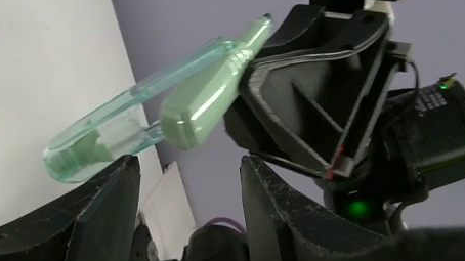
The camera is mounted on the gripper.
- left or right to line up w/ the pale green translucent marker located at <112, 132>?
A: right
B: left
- B
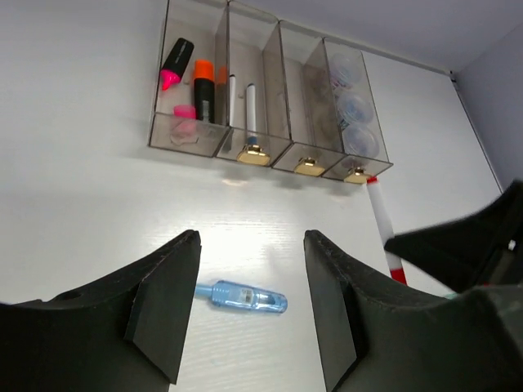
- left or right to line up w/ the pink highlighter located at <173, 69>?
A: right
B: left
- B
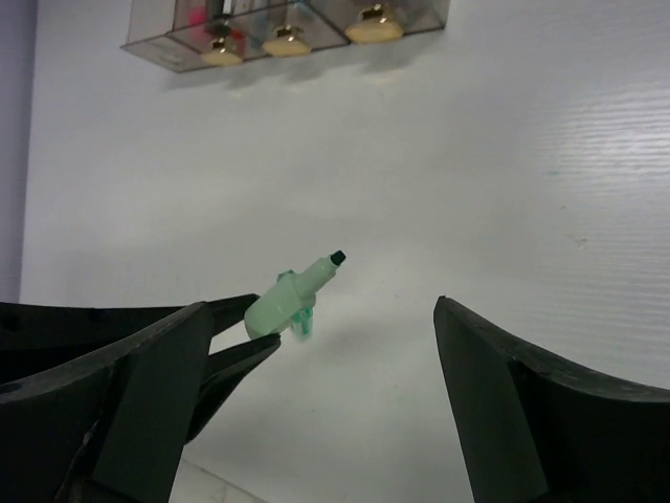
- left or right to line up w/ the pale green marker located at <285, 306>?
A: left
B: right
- A
